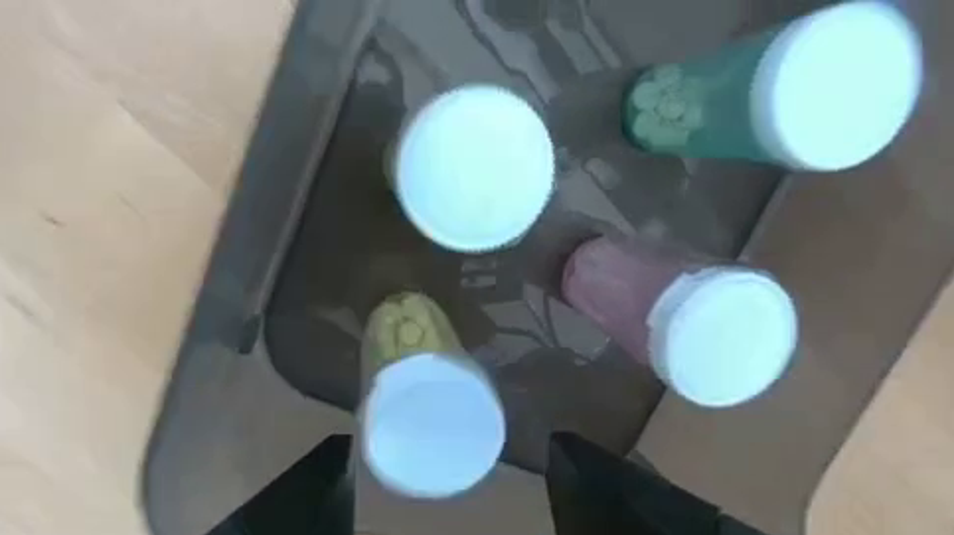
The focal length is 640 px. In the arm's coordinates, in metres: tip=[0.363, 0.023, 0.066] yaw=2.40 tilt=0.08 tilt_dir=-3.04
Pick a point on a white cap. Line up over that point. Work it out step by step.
White cap: at (431, 423)
Where the gripper would land: (460, 461)
Offset right in the picture: about -0.005 m
Offset up in the picture: about 0.007 m
Picture right, in the arm's axes = (cos(yaw), sin(yaw)) = (cos(2.40), sin(2.40)) = (-0.737, 0.675)
Picture up, in the arm's axes = (-sin(yaw), cos(yaw)) = (-0.675, -0.737)
Move = offset right * picture right + offset up * picture up = -0.005 * (-0.737, 0.675) + 0.007 * (-0.675, -0.737) = (-0.001, -0.009) m
Target = tip + move = (0.363, 0.023) + (-0.001, -0.009) = (0.362, 0.014) m
Distance to move = sqrt((-0.001)^2 + (-0.009)^2) = 0.009 m
Lined up before moving (within 0.02 m)? 0.009 < 0.02, so yes
